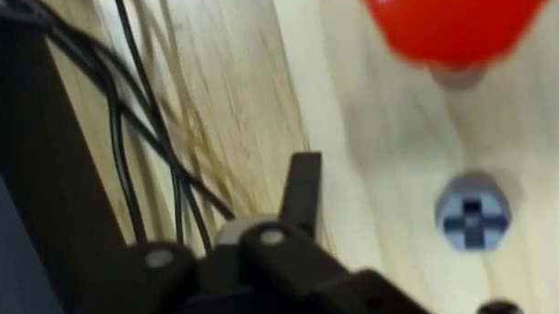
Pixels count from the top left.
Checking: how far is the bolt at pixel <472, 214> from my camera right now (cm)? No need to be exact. I'd say 17cm.
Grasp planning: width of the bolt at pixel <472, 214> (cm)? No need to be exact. Roughly 2cm.
